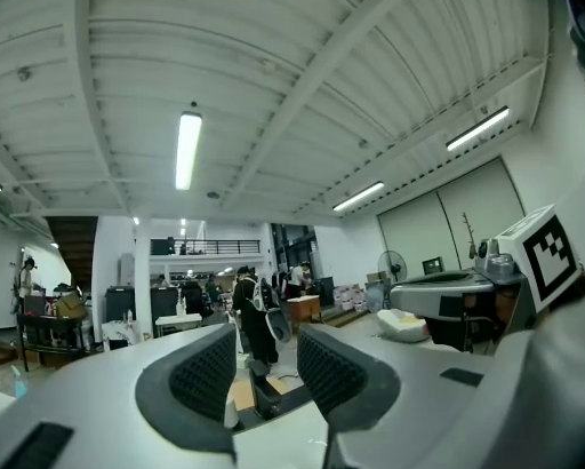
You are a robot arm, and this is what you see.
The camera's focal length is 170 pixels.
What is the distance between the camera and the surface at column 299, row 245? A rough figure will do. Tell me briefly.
Approximately 20 ft.
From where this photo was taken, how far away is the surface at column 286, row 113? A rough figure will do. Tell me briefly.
Its depth is about 5 ft.
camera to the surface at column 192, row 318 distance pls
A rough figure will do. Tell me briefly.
Its depth is about 7 ft.
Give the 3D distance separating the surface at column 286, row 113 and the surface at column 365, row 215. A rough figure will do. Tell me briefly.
14 ft
